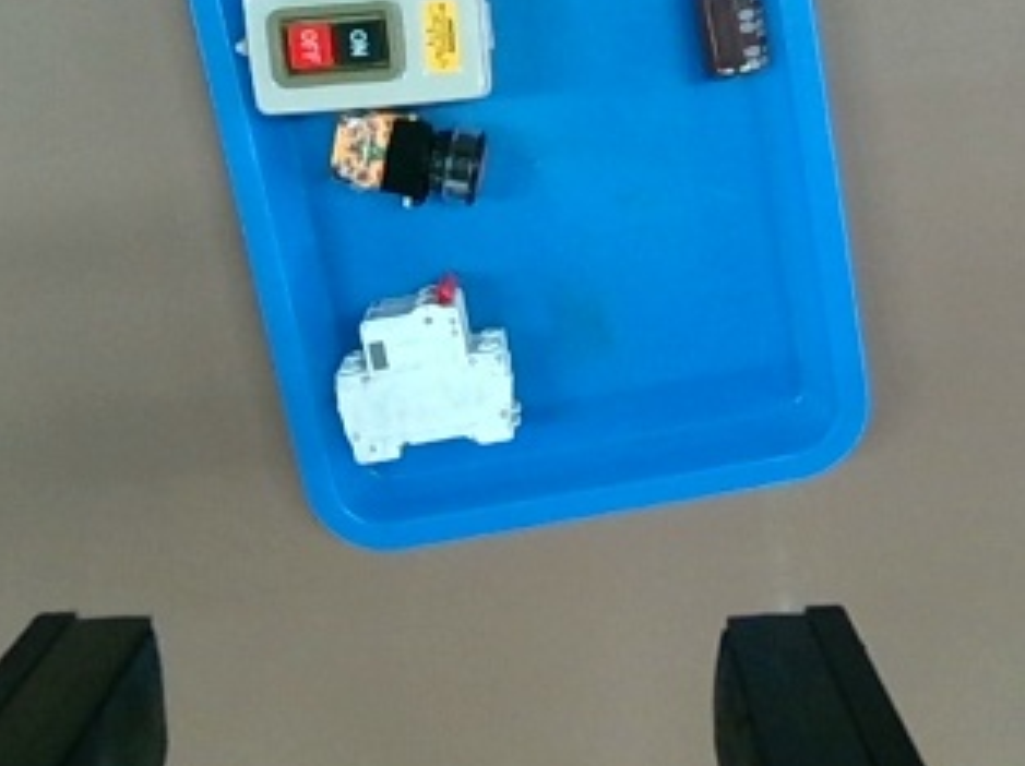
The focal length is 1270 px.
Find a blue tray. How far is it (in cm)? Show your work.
Location: (653, 234)
Edges: (237, 202), (823, 95)
Apparent size = sqrt((823 - 237)**2 + (202 - 95)**2) = 596 px
True size ~ 26.1 cm
Distance = focal length * true size / apparent size = 1270 * 26.1 / 596 = 55.6 cm
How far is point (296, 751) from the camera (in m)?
0.65
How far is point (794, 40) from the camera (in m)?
0.55
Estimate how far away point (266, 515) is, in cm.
62.4
